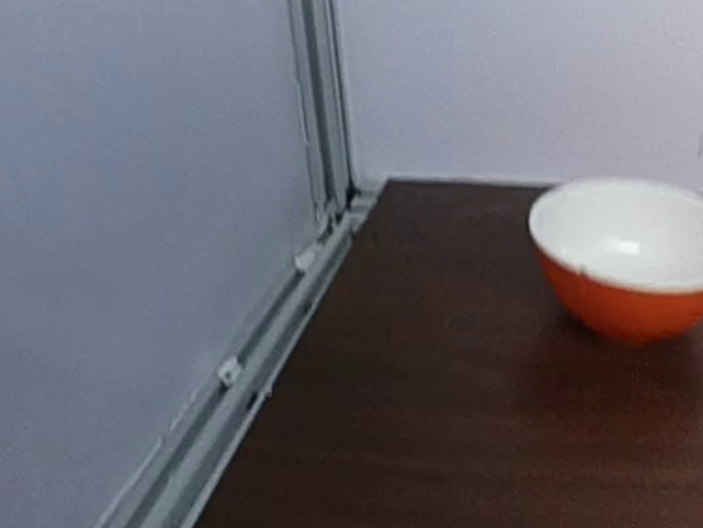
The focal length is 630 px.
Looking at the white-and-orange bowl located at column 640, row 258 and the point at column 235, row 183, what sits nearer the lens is the white-and-orange bowl located at column 640, row 258.
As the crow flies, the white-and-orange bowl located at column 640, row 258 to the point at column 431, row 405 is 15cm.
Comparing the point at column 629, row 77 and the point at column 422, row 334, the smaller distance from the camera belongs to the point at column 422, row 334.
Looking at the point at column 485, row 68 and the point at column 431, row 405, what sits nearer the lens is the point at column 431, row 405.
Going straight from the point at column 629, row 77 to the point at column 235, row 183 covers 31cm.
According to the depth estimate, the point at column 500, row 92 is 48cm from the camera.
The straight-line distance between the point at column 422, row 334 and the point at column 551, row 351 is 7cm.
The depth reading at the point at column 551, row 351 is 31cm.
